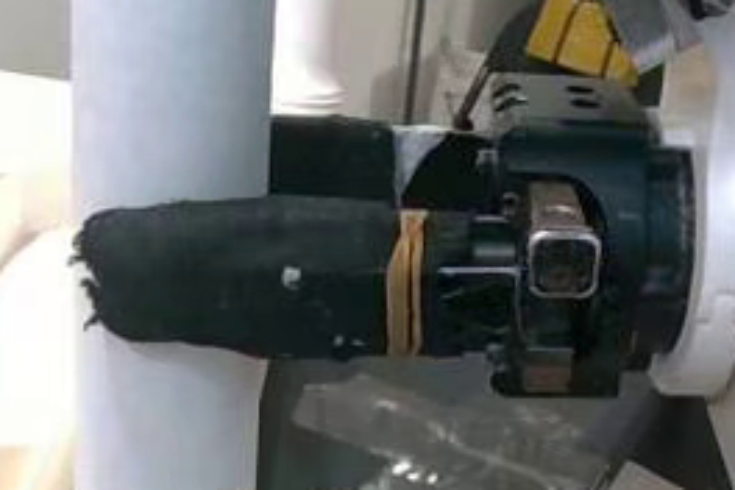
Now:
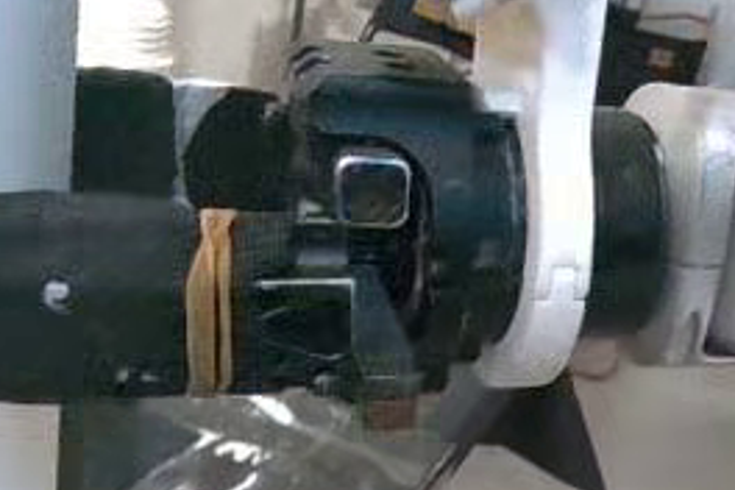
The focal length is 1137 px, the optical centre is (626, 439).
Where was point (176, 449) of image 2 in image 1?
[369, 475]
